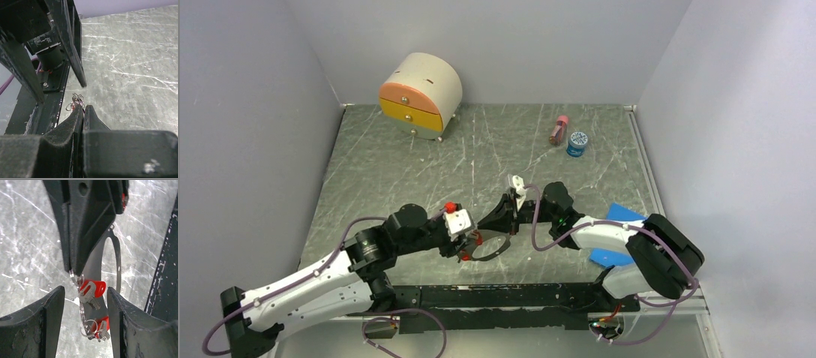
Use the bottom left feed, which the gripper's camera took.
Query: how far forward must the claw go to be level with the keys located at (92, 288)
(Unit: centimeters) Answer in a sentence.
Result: In the pointing direction, the distance still to close between the jaws and the keys located at (92, 288) is 1.8 cm.
